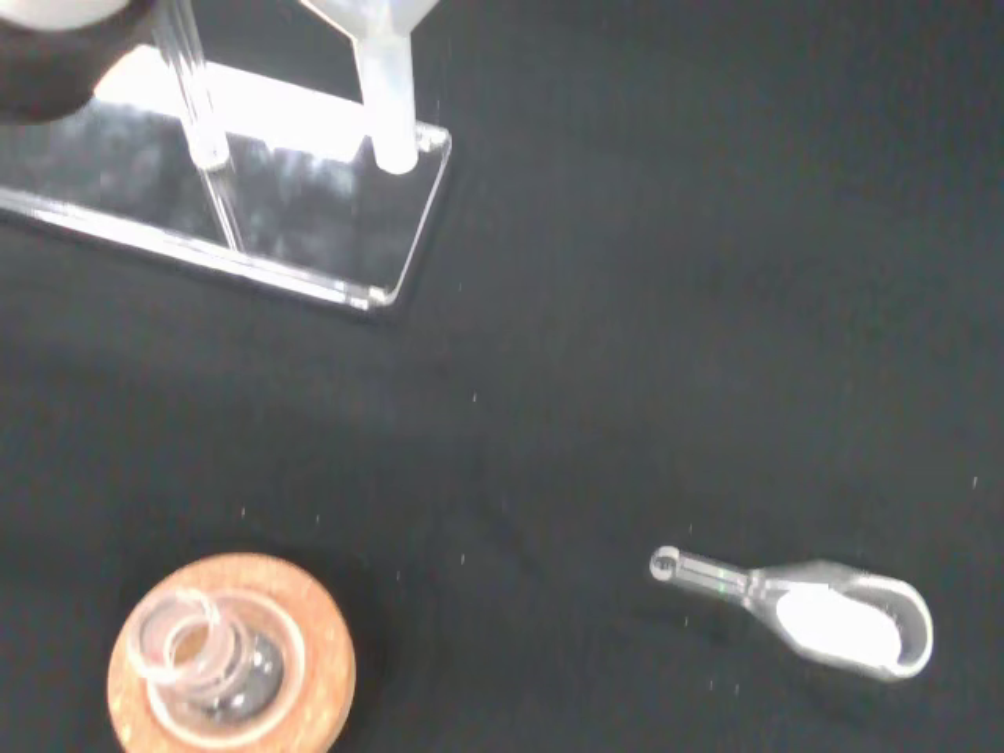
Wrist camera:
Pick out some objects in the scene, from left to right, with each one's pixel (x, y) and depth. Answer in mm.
- clear acrylic stand: [176, 154], 434 mm
- clear glass tube: [176, 36], 357 mm
- round wooden stand: [319, 712], 317 mm
- clear scoop: [827, 612], 366 mm

